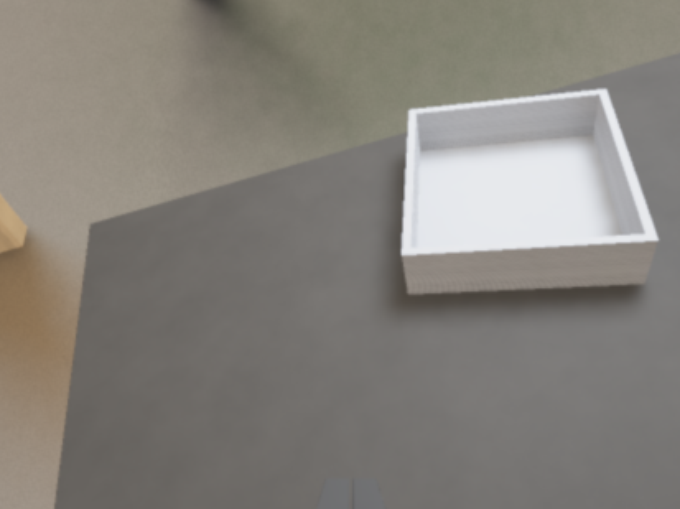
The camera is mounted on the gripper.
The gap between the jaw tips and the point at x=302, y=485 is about 12.0 in.
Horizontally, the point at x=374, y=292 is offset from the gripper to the right.
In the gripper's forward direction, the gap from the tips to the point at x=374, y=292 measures 16.0 in.
